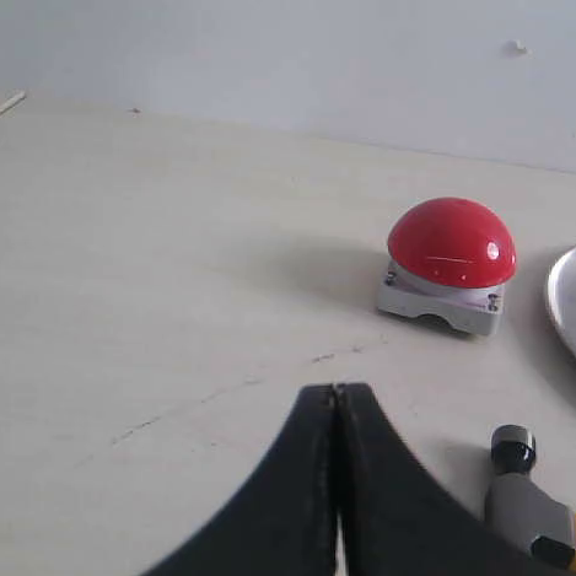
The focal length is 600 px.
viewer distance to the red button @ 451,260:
16.0 inches
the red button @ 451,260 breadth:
3.5 inches
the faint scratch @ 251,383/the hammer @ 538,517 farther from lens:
the faint scratch
